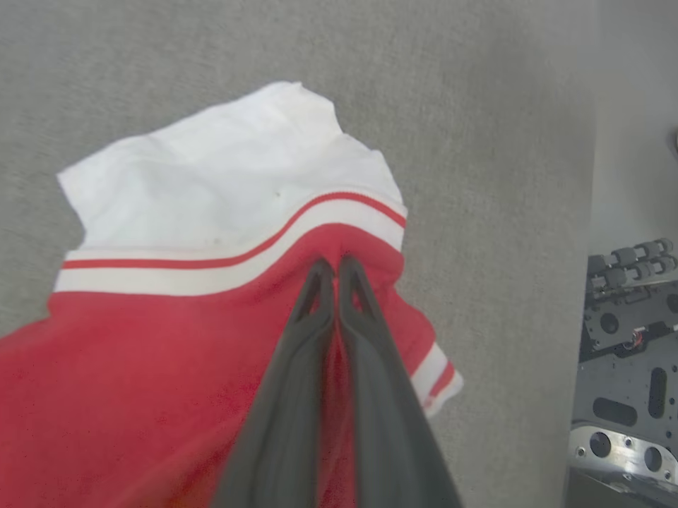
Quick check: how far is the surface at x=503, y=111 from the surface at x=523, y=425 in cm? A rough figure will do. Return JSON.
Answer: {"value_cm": 18}
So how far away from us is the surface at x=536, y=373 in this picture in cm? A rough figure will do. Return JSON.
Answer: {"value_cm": 18}
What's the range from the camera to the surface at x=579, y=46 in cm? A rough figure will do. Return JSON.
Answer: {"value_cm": 23}
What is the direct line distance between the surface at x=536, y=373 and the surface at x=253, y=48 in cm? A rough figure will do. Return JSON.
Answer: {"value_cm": 25}
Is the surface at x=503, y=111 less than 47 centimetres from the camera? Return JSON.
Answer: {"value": true}
